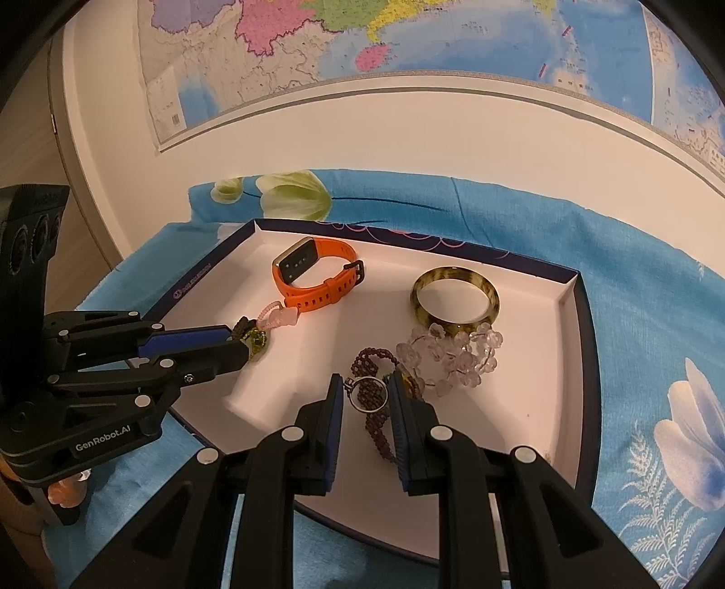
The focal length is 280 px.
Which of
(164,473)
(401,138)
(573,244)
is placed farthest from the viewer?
(401,138)

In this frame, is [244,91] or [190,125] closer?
[244,91]

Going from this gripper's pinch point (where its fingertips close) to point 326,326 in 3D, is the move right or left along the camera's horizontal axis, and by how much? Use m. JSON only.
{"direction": "left", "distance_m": 0.026}

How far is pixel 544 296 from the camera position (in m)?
0.174

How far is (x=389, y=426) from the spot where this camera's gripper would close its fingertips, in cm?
2.3

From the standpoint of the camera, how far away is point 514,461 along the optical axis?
6.1 cm

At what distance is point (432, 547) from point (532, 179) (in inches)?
11.43

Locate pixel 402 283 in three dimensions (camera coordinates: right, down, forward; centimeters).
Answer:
(2.8, -2.2, 20.4)

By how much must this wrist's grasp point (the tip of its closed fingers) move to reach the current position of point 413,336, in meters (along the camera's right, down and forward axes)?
(0.029, -0.022, 0.039)

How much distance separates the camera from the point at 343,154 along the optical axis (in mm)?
280

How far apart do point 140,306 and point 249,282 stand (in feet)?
0.462

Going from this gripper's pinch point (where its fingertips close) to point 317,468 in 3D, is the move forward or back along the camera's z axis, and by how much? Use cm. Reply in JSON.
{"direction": "back", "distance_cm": 6.1}

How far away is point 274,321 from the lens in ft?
0.597

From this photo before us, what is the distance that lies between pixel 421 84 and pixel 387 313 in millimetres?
218

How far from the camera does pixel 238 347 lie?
0.139 m

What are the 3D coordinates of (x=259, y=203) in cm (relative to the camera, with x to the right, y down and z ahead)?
(-14.7, -15.5, 35.2)

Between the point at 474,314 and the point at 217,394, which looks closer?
the point at 217,394

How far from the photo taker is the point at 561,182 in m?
0.192

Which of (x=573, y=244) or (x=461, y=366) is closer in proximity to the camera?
(x=461, y=366)

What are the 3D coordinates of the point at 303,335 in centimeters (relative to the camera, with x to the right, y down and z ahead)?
(-4.0, 1.5, 18.0)

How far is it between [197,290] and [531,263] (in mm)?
270

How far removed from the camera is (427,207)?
0.837ft

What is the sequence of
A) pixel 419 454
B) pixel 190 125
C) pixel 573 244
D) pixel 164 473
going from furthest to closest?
pixel 190 125 > pixel 573 244 > pixel 164 473 > pixel 419 454

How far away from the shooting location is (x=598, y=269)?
0.196 metres

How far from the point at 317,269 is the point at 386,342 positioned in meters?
0.095

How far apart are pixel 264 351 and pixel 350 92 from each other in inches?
10.41

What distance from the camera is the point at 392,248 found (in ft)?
0.697
